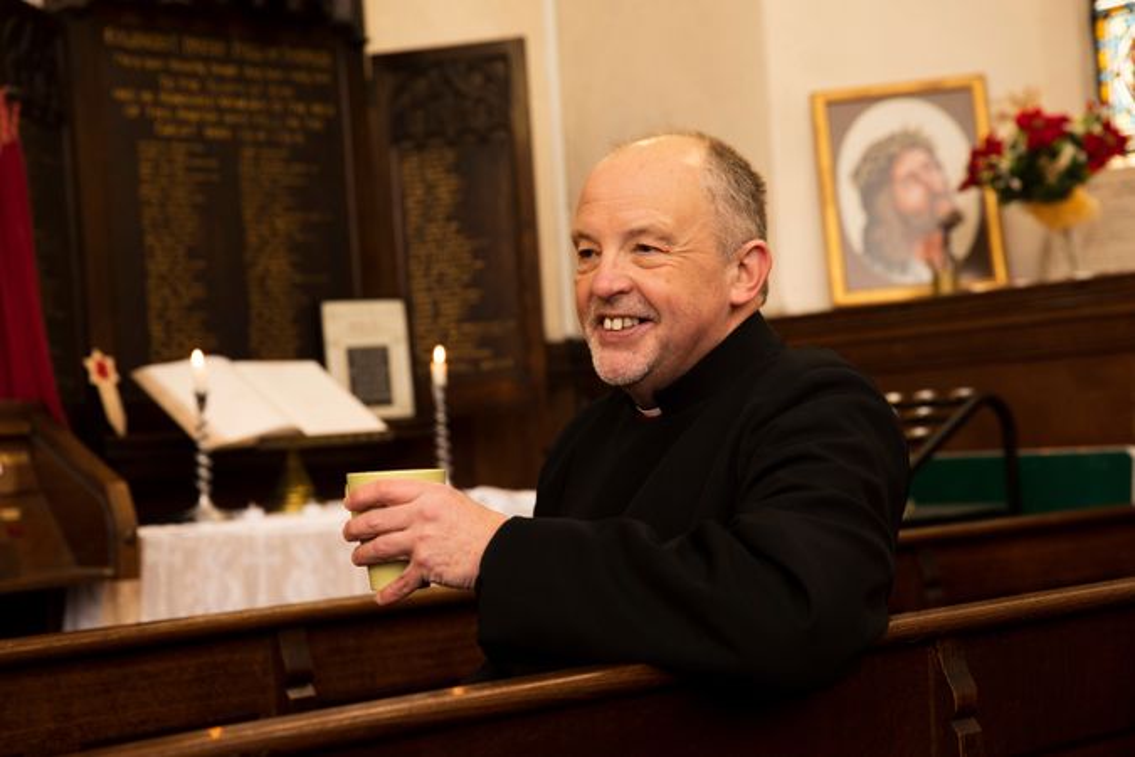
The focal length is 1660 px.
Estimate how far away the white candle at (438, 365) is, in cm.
536.5
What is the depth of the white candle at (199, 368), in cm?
504.3
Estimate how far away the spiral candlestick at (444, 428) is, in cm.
540.0
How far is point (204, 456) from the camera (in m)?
5.07
